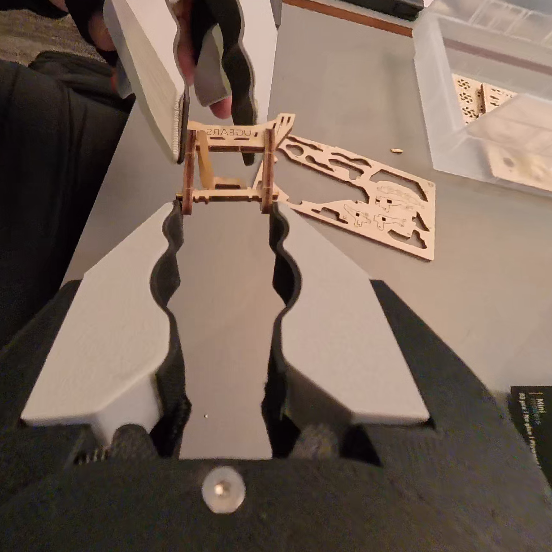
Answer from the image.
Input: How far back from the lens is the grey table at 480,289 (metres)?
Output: 0.335 m.
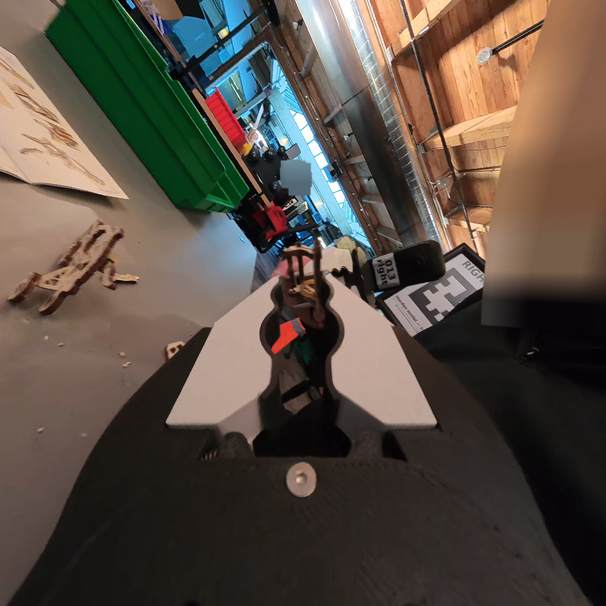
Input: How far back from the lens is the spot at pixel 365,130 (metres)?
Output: 3.944 m.
